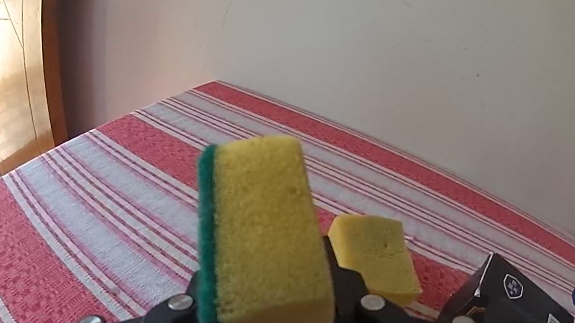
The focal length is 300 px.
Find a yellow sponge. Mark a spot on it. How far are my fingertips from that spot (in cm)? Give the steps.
Where the fingertips would meet: pixel (276, 249), depth: about 13.1 cm
Yellow sponge: pixel (264, 289), depth: about 5.9 cm
Forward = object depth - fingertip depth = 5.9 - 13.1 = -7.2 cm
Right of the fingertips: about -0.2 cm
Down from the fingertips: about -1.0 cm
Straight-line distance = sqrt(forward^2 + right^2 + down^2) = sqrt((-7.2)^2 + (-0.2)^2 + (-1.0)^2) = 7.3 cm
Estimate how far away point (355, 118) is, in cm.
40.1
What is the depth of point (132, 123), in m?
0.31
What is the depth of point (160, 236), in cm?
19.1
